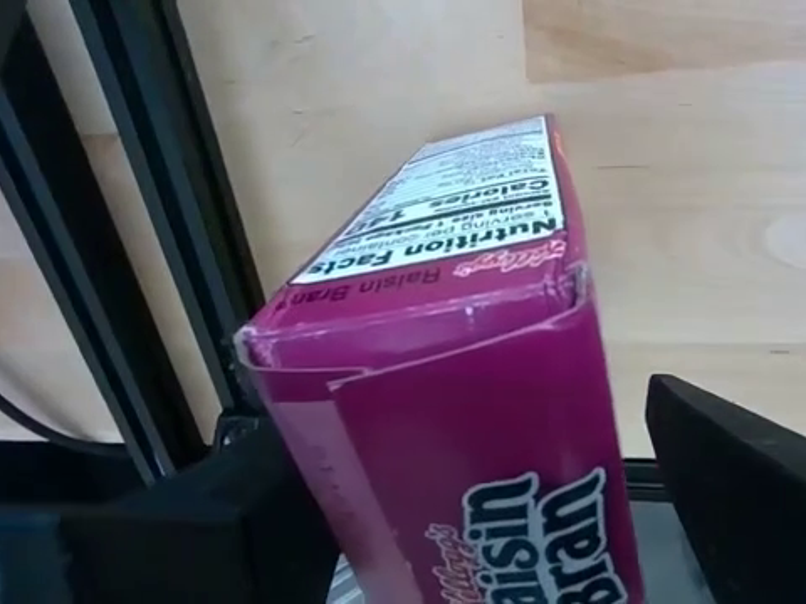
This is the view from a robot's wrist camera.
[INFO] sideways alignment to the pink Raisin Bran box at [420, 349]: left by 0.6 inches
